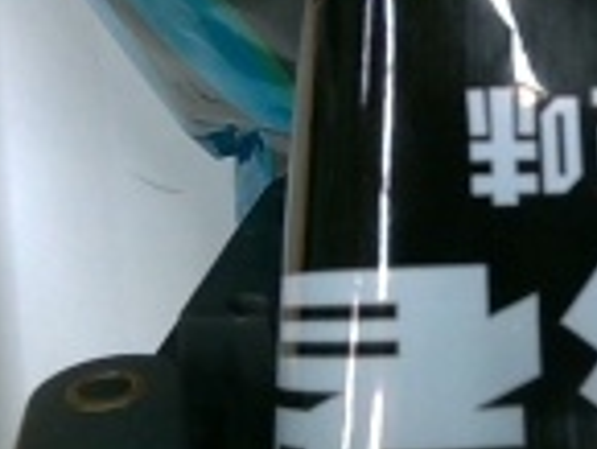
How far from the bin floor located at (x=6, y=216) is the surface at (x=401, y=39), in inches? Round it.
Roughly 5 inches.

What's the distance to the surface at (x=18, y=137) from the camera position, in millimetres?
Roughly 168 millimetres.

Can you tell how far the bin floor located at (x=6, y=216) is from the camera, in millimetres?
Roughly 166 millimetres.

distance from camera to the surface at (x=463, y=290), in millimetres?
Roughly 59 millimetres.

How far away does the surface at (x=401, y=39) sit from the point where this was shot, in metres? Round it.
Roughly 0.06 metres.

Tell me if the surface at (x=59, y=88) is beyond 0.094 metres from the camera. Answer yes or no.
Yes.

